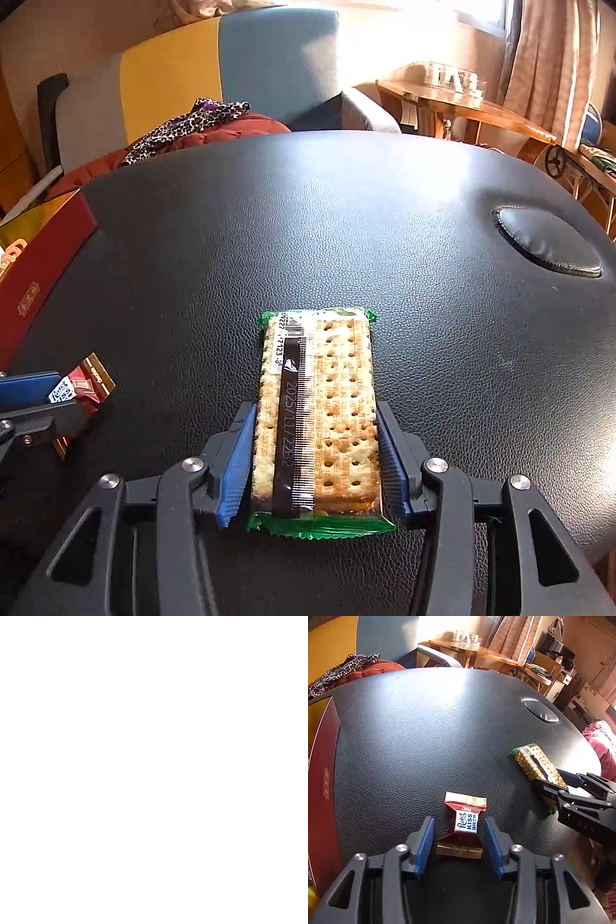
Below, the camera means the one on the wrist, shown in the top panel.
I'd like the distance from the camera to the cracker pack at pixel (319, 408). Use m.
0.107 m

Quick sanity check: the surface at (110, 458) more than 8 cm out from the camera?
yep

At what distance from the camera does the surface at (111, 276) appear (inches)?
8.2 in

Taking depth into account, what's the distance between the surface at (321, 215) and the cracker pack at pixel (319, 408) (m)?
0.175 m

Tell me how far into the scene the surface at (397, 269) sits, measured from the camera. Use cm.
19.1 cm

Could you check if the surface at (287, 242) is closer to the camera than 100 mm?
nope

